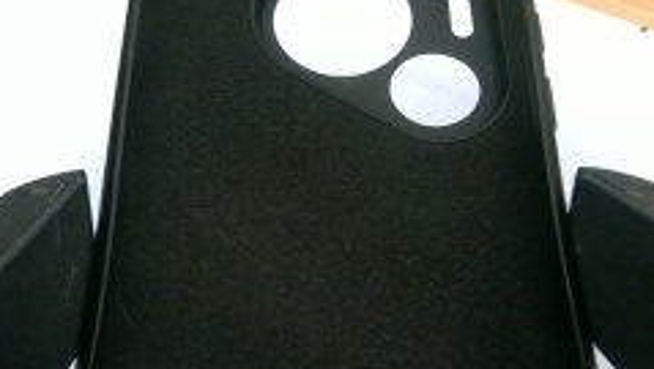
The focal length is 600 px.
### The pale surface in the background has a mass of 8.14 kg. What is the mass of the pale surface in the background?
Its mass is 8.14 kg.

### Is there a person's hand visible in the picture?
No, there is no hand in view.

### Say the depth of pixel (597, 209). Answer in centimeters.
8.7 cm.

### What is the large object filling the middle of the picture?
A black phone case

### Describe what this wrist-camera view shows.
A black phone case lies with its fuzzy inner side facing up, and its camera cutouts are near the top of the view. Dark gripper fingers sit at the left and right edges. The surface behind is bright white, with a bit of orange-tan in the top right corner.

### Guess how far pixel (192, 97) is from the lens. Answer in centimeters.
10.1 cm.

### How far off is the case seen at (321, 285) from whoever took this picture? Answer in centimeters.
8.7 cm.

